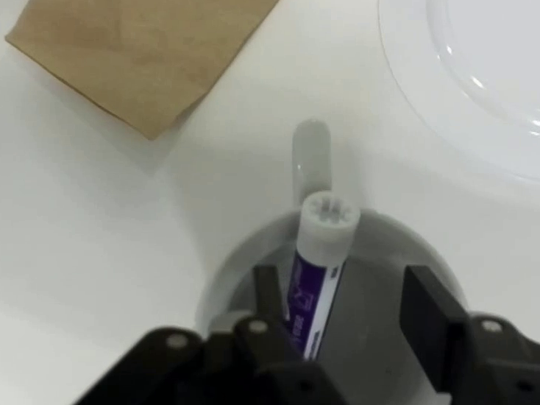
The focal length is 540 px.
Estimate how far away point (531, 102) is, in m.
0.287
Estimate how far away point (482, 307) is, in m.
0.276
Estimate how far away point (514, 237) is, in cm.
27.9
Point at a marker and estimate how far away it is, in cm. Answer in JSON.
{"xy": [329, 216], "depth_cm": 16.6}
